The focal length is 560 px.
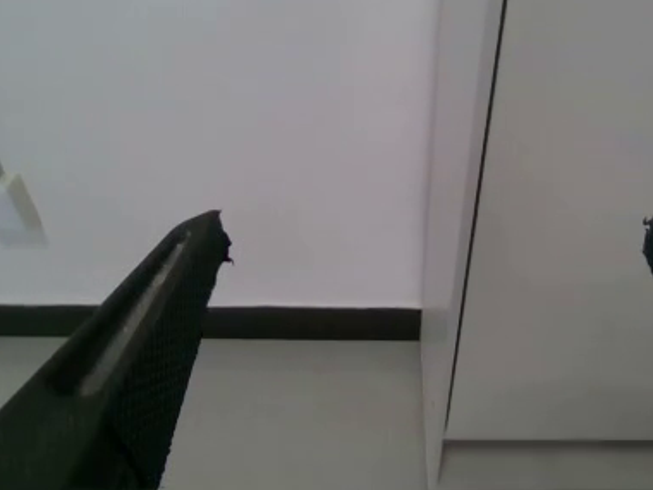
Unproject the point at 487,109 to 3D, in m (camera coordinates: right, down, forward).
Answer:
(0.089, -0.075, 0.303)

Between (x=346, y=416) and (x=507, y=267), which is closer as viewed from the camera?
(x=507, y=267)

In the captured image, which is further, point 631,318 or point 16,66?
point 16,66

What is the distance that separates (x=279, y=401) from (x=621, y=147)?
512 millimetres

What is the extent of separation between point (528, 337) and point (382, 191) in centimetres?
24.6

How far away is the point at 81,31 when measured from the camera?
53.9 centimetres

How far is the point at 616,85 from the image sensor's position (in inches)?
11.45

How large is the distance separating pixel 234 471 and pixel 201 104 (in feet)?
1.315

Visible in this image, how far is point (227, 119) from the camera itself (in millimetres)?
578

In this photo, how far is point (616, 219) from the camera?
34.8 centimetres

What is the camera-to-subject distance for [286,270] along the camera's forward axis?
689 millimetres

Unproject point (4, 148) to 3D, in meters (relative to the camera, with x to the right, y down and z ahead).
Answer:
(-0.330, -0.099, 0.620)

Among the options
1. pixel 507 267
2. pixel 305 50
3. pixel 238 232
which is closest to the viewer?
pixel 507 267

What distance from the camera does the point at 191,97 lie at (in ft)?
1.859

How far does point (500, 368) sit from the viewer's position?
45.5 cm

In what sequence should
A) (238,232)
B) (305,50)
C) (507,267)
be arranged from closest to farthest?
(507,267) < (305,50) < (238,232)

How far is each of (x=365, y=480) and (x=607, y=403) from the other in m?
0.282

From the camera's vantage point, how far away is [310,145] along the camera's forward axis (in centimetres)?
58.6

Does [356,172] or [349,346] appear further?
[349,346]

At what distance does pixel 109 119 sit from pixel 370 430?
1.457ft

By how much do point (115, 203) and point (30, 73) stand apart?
0.498 feet

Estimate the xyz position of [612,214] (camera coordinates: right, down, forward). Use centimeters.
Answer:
(18.7, -2.0, 34.5)

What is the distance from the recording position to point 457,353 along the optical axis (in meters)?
0.443
